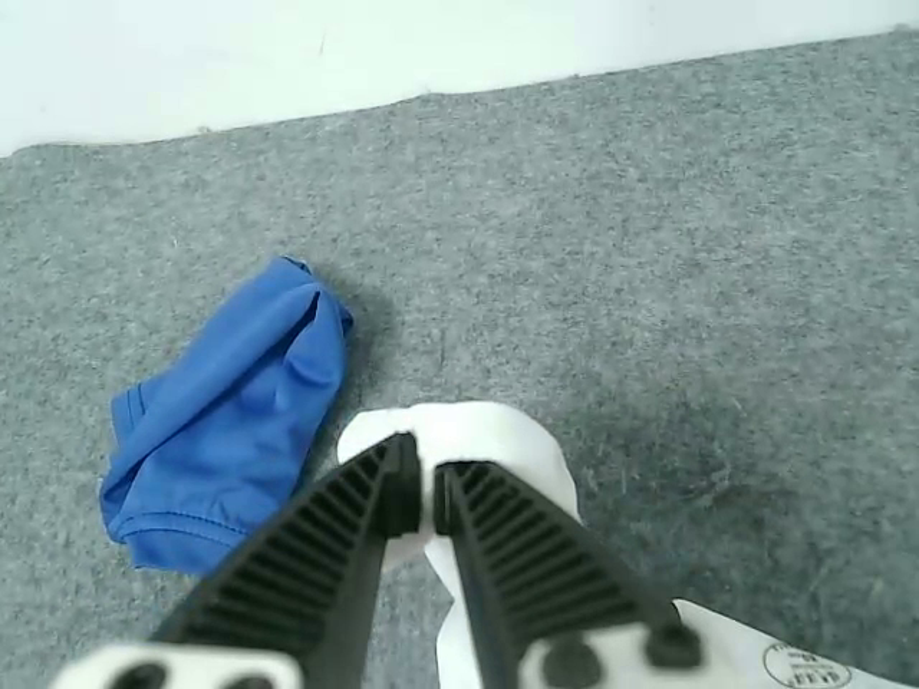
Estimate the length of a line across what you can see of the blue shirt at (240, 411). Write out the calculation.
Actual span ≈ 16.5 cm
Edge pixels: (108, 534), (350, 311)
Span in the image = √((350 − 108)² + (534 − 311)²) = 329 px
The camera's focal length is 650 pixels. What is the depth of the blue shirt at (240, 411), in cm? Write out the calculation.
Depth = focal length × actual span ÷ span in the image = 650 × 16.5 ÷ 329 = 32.6 cm
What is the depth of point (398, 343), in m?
0.379
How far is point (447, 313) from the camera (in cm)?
38.4
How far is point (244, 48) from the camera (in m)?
0.458
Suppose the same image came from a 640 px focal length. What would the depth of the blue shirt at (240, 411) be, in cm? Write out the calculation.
Depth = focal length × actual span ÷ span in the image = 640 × 16.5 ÷ 329 = 32.1 cm
